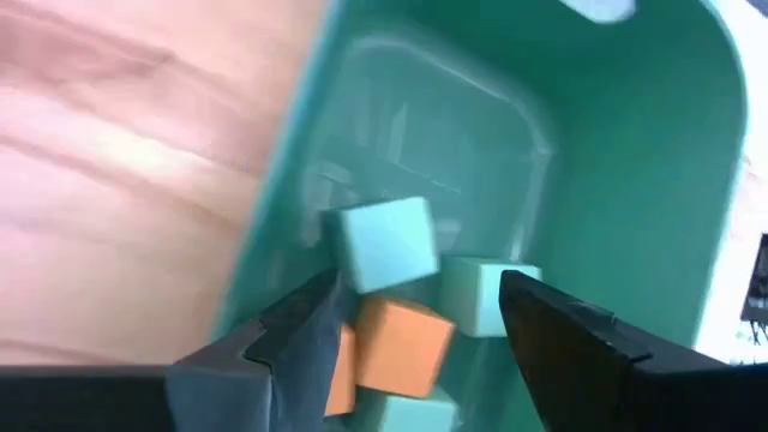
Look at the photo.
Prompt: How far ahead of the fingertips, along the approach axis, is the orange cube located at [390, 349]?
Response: 2.2 cm

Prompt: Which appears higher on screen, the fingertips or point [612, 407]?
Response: the fingertips

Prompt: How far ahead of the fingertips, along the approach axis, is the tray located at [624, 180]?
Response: 6.3 cm

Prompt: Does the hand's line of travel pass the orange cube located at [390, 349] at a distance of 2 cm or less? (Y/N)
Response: N

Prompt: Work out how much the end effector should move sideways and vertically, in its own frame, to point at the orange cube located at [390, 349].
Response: left 1.1 cm, then down 4.0 cm

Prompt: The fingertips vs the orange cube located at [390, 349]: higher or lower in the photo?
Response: higher

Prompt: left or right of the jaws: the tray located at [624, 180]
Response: right

